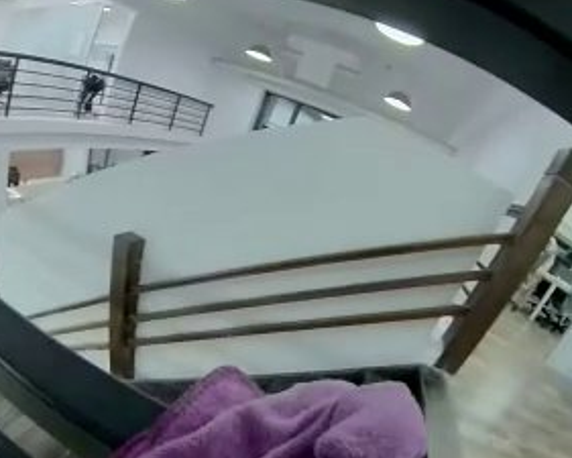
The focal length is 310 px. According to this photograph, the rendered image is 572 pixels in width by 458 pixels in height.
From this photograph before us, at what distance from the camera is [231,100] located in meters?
7.655

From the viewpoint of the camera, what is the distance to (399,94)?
5146 mm

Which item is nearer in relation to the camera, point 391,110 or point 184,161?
point 184,161

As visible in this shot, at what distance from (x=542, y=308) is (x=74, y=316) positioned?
18.726 feet

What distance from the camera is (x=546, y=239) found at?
1059mm

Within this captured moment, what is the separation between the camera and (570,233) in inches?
197.62

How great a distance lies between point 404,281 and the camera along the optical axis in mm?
1369

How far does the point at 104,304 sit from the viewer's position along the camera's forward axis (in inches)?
81.57

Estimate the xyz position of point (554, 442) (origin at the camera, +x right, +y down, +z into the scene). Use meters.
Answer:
(1.365, 1.021, 0.911)

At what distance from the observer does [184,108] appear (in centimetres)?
713.6

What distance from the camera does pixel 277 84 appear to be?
6.956 metres

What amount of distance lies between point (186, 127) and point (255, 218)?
6622mm

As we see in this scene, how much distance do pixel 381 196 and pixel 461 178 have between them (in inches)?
14.86

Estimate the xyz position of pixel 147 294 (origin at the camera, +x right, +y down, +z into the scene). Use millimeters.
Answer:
(-891, 373, 1915)

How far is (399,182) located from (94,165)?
9257mm

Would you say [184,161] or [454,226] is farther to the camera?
[184,161]

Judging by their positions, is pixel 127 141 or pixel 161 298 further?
pixel 127 141
